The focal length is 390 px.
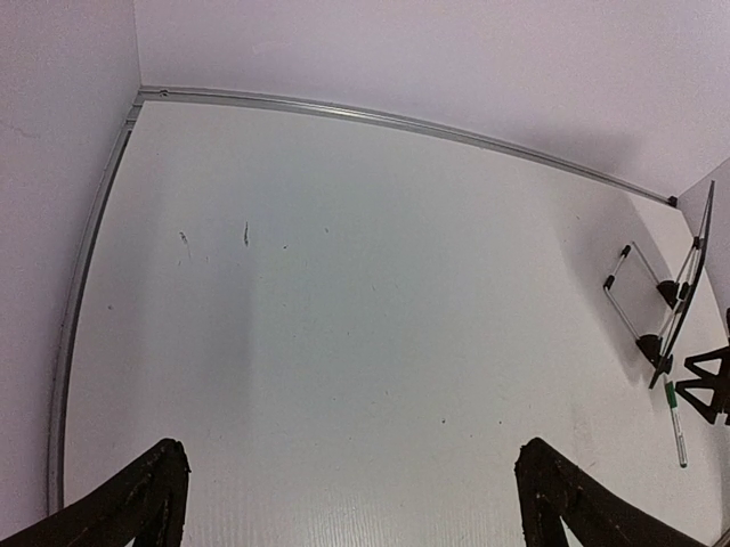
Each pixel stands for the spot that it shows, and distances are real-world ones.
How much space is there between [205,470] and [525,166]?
58.2 cm

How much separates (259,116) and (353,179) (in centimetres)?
14.7

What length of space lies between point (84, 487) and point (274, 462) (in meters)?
0.168

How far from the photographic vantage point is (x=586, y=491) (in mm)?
62

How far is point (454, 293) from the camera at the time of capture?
0.412 m

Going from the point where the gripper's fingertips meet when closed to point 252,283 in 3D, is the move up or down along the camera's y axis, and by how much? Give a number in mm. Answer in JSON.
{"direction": "up", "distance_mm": 36}

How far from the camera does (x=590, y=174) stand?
645 millimetres

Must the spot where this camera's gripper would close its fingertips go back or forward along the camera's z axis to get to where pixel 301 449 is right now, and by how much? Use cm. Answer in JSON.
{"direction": "forward", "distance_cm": 20.7}

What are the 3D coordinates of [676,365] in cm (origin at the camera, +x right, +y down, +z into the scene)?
(53.2, 16.3, 47.5)

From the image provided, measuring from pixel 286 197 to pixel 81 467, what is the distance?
33.4 centimetres

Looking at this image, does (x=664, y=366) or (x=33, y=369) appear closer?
(x=33, y=369)

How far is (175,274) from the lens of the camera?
33.8 centimetres

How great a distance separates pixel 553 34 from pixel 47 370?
0.689 metres

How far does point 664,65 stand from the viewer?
0.424 meters

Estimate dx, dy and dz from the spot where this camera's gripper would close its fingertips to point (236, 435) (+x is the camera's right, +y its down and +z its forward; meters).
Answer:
(-0.098, 0.089, 0.197)

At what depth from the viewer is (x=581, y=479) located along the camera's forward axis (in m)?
0.067

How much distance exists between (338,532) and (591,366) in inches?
14.19

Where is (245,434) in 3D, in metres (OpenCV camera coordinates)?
(-0.091, 0.140, 0.294)

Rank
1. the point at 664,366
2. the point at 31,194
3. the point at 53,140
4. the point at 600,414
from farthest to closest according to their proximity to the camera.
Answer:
the point at 664,366 → the point at 600,414 → the point at 53,140 → the point at 31,194

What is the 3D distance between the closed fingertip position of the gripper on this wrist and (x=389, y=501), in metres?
0.256

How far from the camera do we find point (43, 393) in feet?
0.811

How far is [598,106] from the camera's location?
521 millimetres

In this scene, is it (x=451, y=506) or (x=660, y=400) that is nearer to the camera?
(x=451, y=506)

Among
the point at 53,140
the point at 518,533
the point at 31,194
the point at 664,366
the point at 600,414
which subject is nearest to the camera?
the point at 31,194

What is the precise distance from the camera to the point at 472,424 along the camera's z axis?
349mm

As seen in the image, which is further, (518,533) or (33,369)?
(518,533)

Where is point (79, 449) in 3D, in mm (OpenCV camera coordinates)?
(-231, 154, 244)
